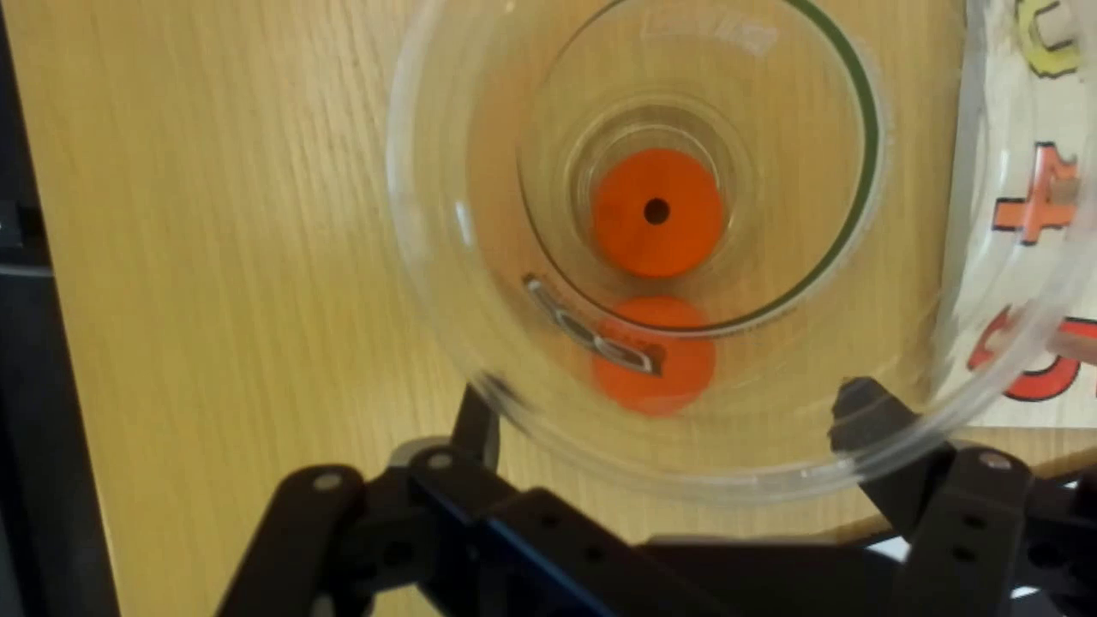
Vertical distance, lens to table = 194 millimetres
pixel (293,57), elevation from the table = 0 millimetres
